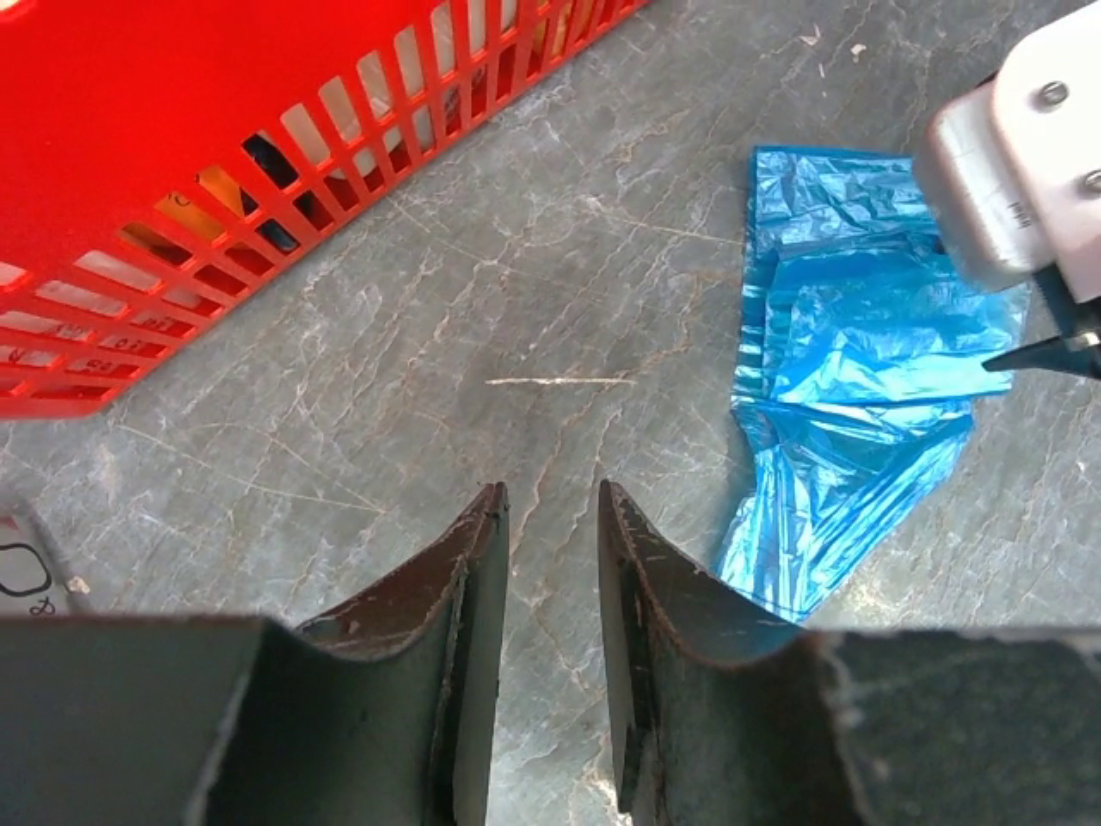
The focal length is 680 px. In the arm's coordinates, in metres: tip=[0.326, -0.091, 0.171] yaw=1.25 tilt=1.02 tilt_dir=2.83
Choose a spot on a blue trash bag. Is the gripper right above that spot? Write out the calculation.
Blue trash bag: pixel (866, 345)
Where the gripper would land: (558, 514)
Gap right in the image ≈ 0.139 m
Gap up in the image ≈ 0.074 m
Image right, in the arm's axes = (cos(yaw), sin(yaw)) = (cos(1.25), sin(1.25)) = (0.315, 0.949)
Image up, in the arm's axes = (-sin(yaw), cos(yaw)) = (-0.949, 0.315)
Move = gap right × image right + gap up × image up = 0.139 × (0.315, 0.949) + 0.074 × (-0.949, 0.315) = (-0.026, 0.155) m
Target = tip + move = (0.326, -0.091) + (-0.026, 0.155) = (0.300, 0.064) m
Distance to move = √((-0.026)² + 0.155²) = 0.157 m
Lined up (within 0.02 m)? 0.157 ≥ 0.02, so no
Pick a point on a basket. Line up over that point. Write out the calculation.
Basket: pixel (193, 141)
Where the gripper would land: (558, 514)
Gap right in the image ≈ -0.104 m
Gap up in the image ≈ 0.104 m
Image right, in the arm's axes = (cos(yaw), sin(yaw)) = (cos(1.25), sin(1.25)) = (0.315, 0.949)
Image up, in the arm's axes = (-sin(yaw), cos(yaw)) = (-0.949, 0.315)
Move = gap right × image right + gap up × image up = -0.104 × (0.315, 0.949) + 0.104 × (-0.949, 0.315) = (-0.131, -0.066) m
Target = tip + move = (0.326, -0.091) + (-0.131, -0.066) = (0.195, -0.157) m
Distance to move = √((-0.131)² + (-0.066)²) = 0.147 m
Already lined up (within 0.02 m)? 0.147 ≥ 0.02, so no
